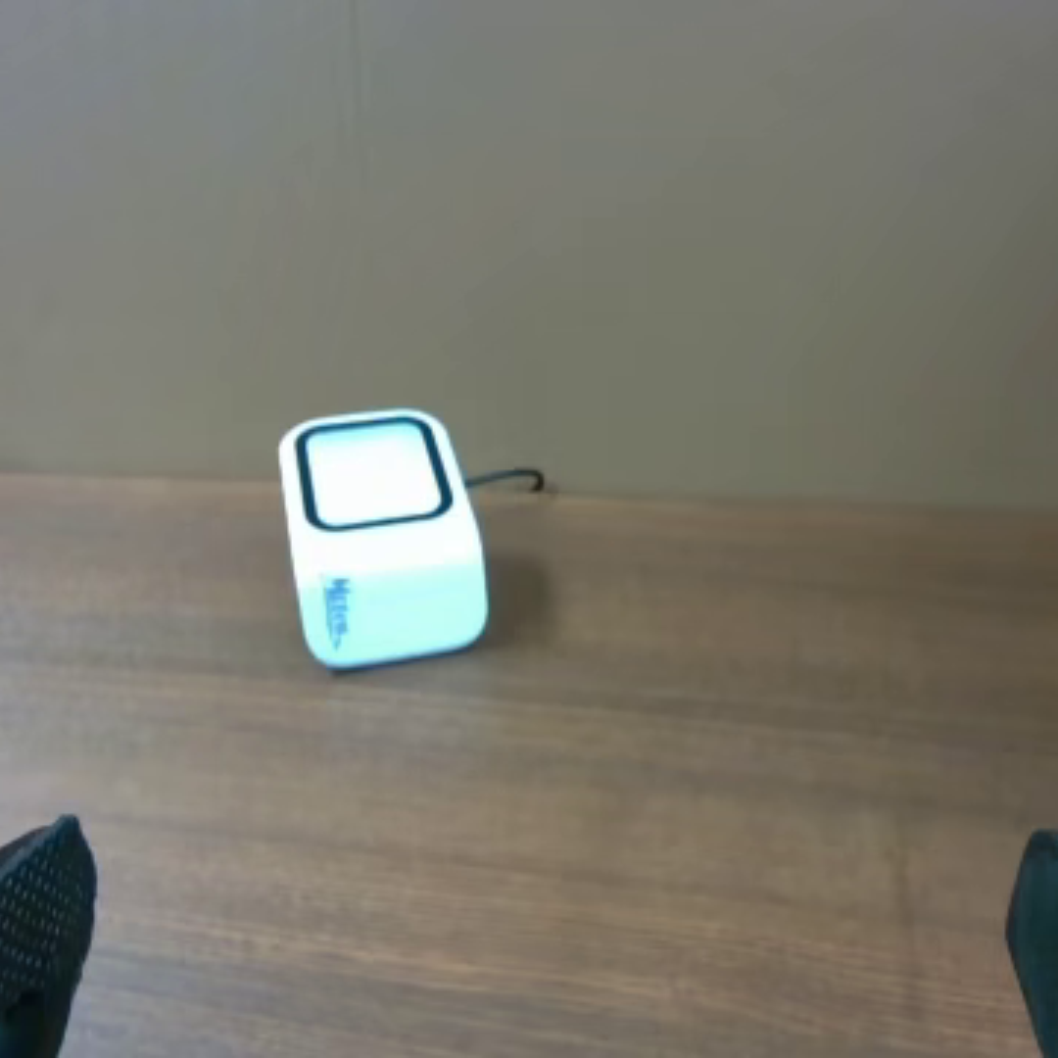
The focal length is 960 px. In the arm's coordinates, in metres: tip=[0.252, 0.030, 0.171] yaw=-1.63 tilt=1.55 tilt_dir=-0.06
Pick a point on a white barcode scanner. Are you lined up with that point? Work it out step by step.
White barcode scanner: at (380, 518)
Going straight down, the gripper lands: below the image
Error right in the image ~ -0.087 m
Error up in the image ~ 0.346 m
Image right, in the arm's axes = (cos(yaw), sin(yaw)) = (cos(-1.63), sin(-1.63)) = (-0.059, -0.998)
Image up, in the arm's axes = (-sin(yaw), cos(yaw)) = (0.998, -0.059)
Move = error right * image right + error up * image up = -0.087 * (-0.059, -0.998) + 0.346 * (0.998, -0.059) = (0.350, 0.066) m
Goal = tip + move = (0.252, 0.030) + (0.350, 0.066) = (0.602, 0.096) m
Distance to move = sqrt(0.350**2 + 0.066**2) = 0.356 m
Lined up (within 0.02 m)? 0.356 >= 0.02, so no
